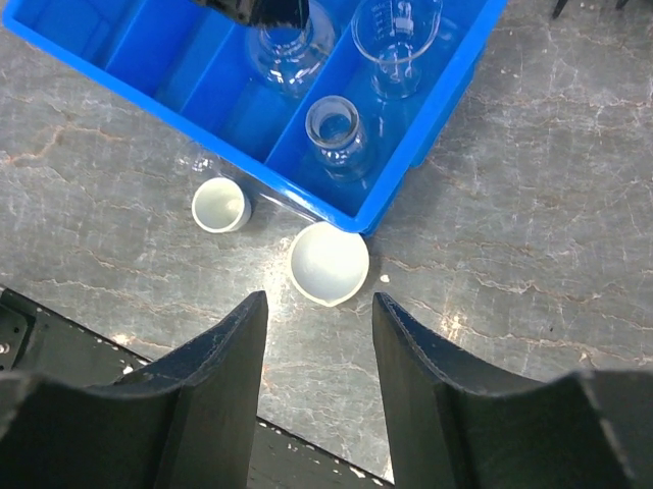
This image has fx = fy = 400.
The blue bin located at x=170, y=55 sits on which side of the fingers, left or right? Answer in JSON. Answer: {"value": "left"}
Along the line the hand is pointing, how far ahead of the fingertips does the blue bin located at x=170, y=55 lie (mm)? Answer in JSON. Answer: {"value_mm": 287}
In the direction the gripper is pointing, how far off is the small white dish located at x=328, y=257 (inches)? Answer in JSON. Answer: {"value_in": 4.7}
